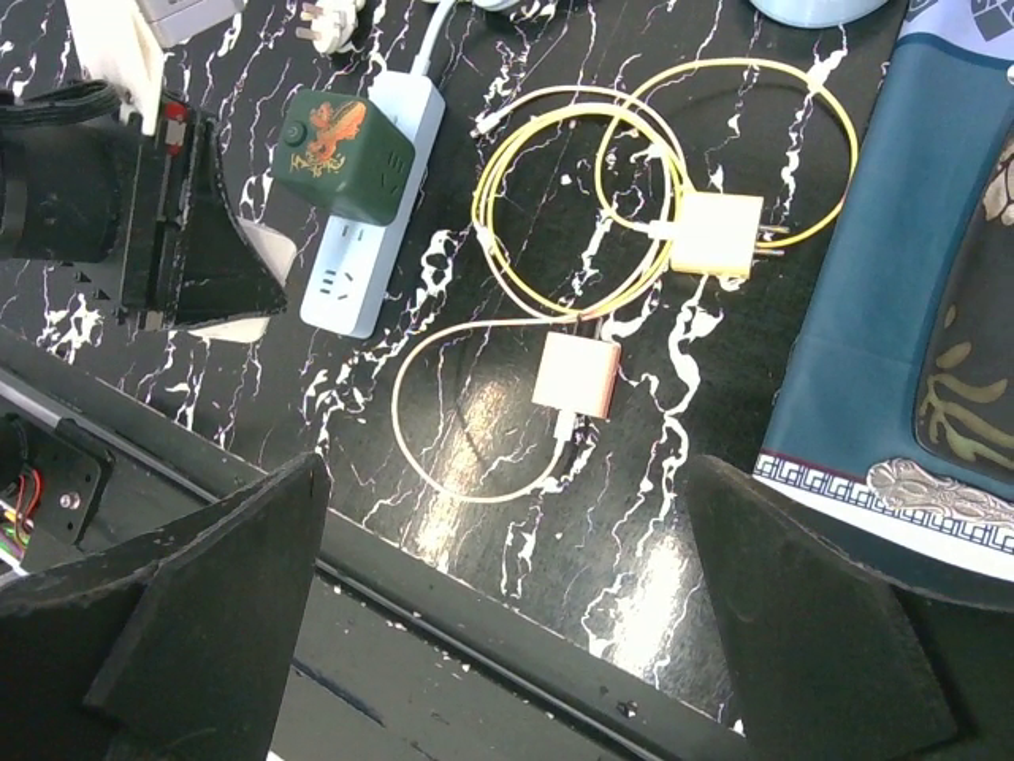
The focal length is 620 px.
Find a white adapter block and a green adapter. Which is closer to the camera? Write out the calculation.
White adapter block: at (357, 254), depth ≈ 39.8 cm
Green adapter: at (343, 157), depth ≈ 33.7 cm
Comparison: 33.7 < 39.8
Answer: green adapter
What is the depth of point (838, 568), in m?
0.080
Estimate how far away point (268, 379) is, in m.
0.443
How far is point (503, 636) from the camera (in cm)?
38.0
